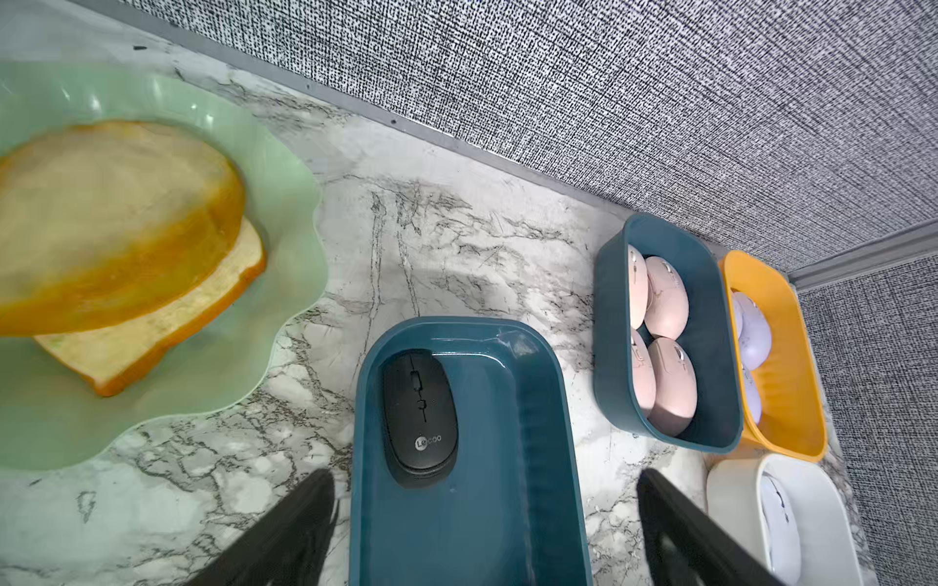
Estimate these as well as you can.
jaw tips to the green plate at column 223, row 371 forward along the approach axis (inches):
4
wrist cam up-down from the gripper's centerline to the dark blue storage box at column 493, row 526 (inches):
8 down
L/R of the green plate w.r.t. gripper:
left
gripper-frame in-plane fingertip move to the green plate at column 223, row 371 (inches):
6 left, 2 down
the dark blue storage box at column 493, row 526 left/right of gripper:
right
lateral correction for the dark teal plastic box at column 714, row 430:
right
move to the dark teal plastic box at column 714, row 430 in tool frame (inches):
10 right, 7 down, 7 forward
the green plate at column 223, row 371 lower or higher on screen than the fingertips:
higher
